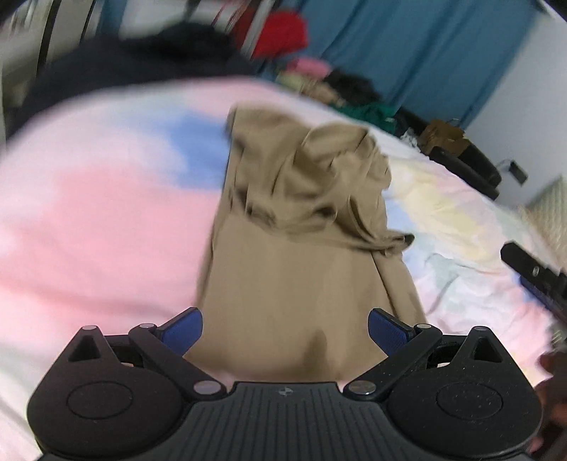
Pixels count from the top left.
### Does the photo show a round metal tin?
Nope.

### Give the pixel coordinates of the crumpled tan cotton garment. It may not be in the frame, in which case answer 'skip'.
(304,227)

